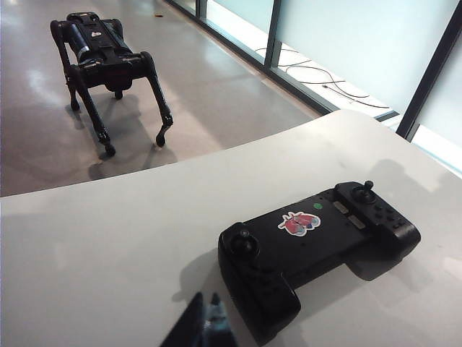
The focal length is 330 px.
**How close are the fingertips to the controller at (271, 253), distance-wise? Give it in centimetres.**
About 24.8 centimetres

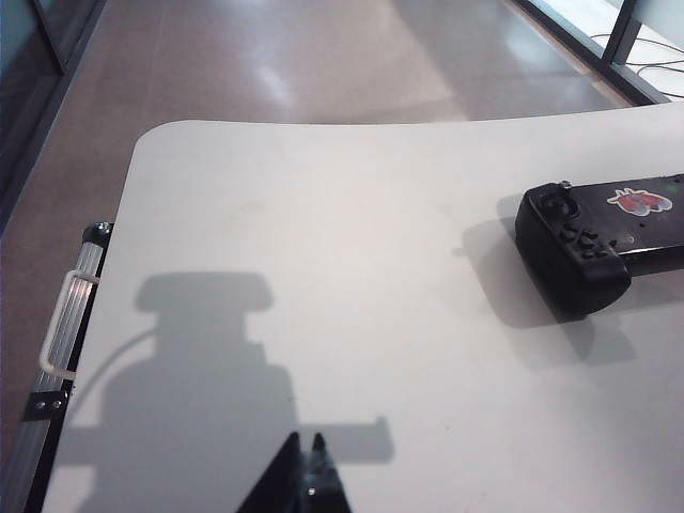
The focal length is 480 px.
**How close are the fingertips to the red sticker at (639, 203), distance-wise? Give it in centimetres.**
About 39.1 centimetres

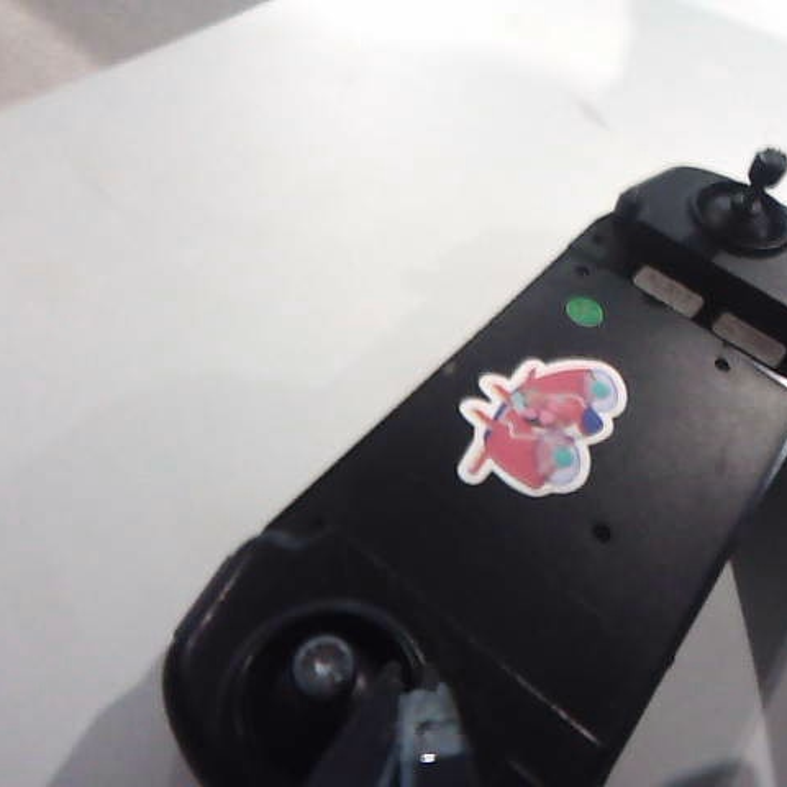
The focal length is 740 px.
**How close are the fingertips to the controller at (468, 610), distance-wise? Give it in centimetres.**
About 5.4 centimetres

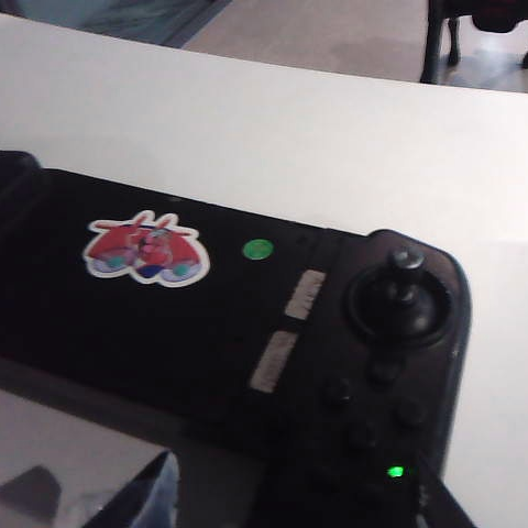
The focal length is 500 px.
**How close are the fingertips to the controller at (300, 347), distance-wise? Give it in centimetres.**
About 4.4 centimetres

